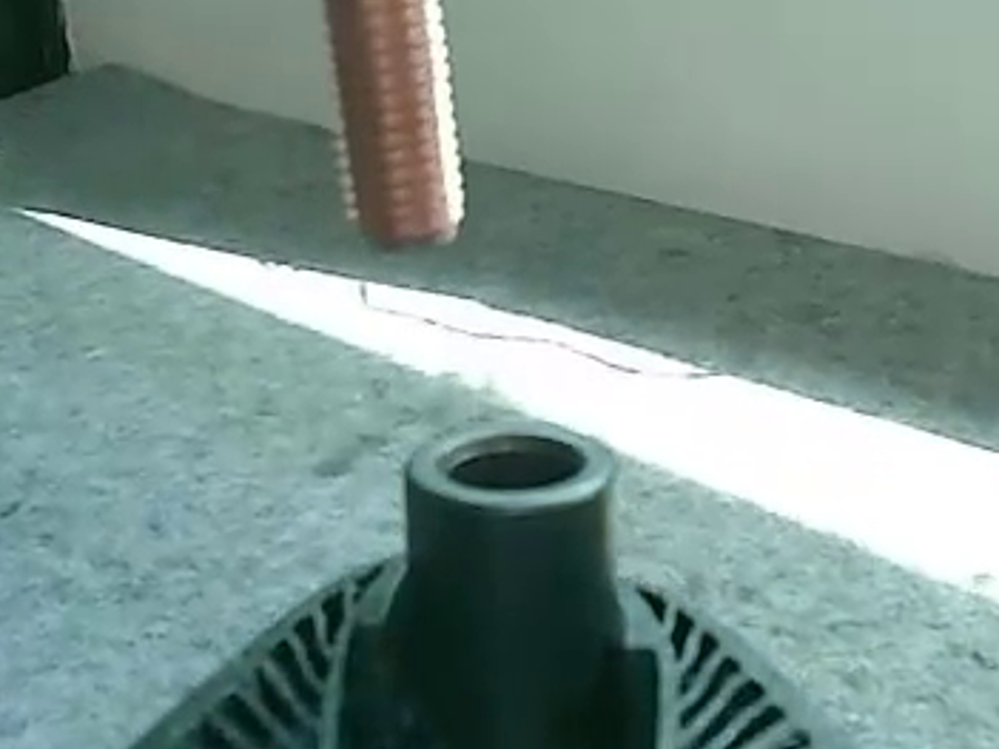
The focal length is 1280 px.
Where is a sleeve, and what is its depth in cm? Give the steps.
Location: (508, 625)
Edges: (389, 651), (622, 636)
Size in the image = sqrt((622 - 389)**2 + (651 - 636)**2) = 233 px
Real size ~ 2.1 cm
Distance = focal length * real size / size in the image = 1280 * 2.1 / 233 = 11.5 cm
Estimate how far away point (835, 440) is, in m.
0.397
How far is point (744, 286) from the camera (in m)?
0.491
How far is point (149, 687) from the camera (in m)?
0.312
